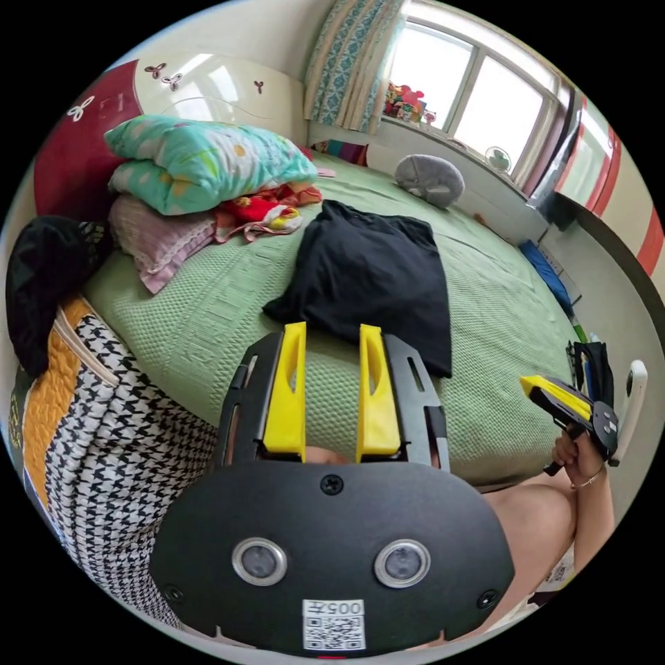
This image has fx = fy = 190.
**Question:** Find the depth of the spot at column 192, row 323. Roughly is fine.
**Answer:** 22 cm

**Question:** In the actual world, the spot at column 258, row 216 is how far from the spot at column 289, row 281? Roughly is fine.
**Answer:** 18 cm

**Question:** Which is nearer to us in this shot, the spot at column 502, row 336 or the spot at column 208, row 289?
**Answer:** the spot at column 208, row 289

**Question:** What's the camera depth reading for the spot at column 289, row 281? Roughly is fine.
**Answer:** 30 cm

**Question:** Quick one: depth of the spot at column 451, row 275? Roughly is fine.
**Answer:** 42 cm

**Question:** I need the actual distance from the spot at column 433, row 194 to the spot at column 208, row 289, not the on-screen one. Roughly is fine.
**Answer:** 126 cm

**Question:** Depth reading at the spot at column 258, row 216? Roughly is fine.
**Answer:** 33 cm

**Question:** What depth would a depth sensor at the camera report for the spot at column 433, row 194? Roughly is fine.
**Answer:** 88 cm

